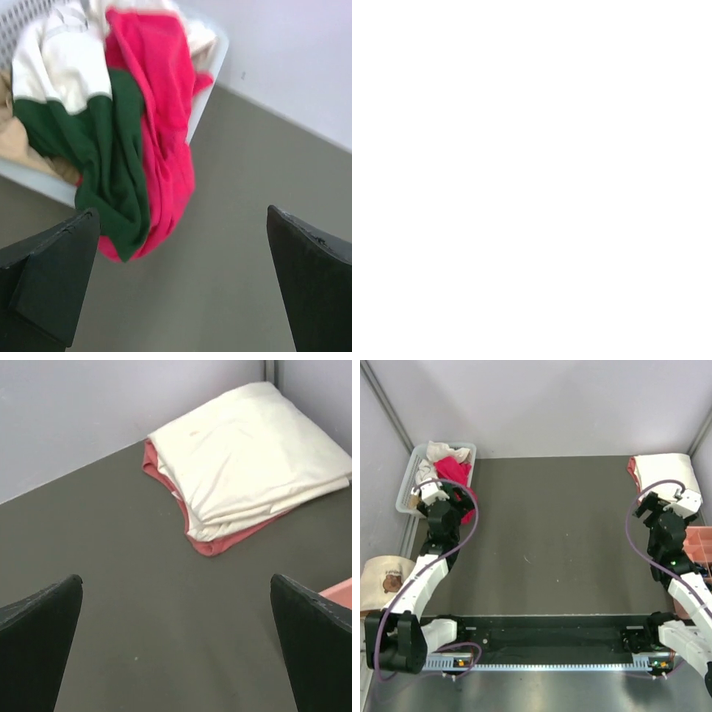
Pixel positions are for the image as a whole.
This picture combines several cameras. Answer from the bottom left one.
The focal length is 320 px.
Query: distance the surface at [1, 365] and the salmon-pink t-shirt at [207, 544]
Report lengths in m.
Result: Looks like 0.373 m.
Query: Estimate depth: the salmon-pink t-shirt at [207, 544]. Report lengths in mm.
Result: Roughly 419 mm.
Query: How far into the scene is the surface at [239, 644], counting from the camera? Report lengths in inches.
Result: The depth is 13.8 in.
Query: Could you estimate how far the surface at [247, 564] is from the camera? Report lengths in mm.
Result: Roughly 402 mm from the viewpoint.
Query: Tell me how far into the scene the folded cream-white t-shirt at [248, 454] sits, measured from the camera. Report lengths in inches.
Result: I'd say 17.6 in.
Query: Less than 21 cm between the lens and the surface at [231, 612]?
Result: No
